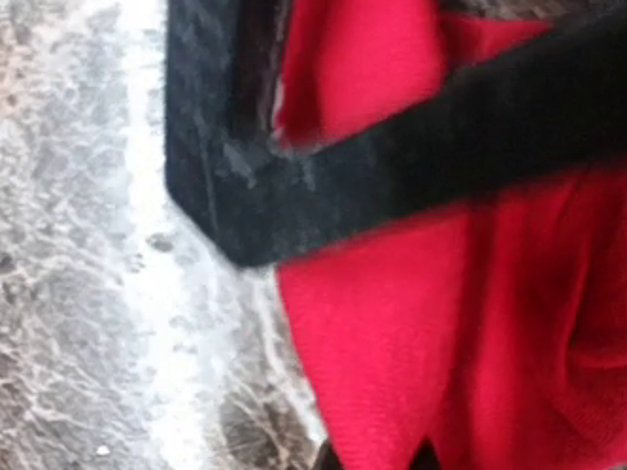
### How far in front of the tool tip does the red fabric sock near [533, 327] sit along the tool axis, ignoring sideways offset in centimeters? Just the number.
2.4

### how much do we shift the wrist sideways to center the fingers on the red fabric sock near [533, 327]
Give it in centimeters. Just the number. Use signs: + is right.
2.7

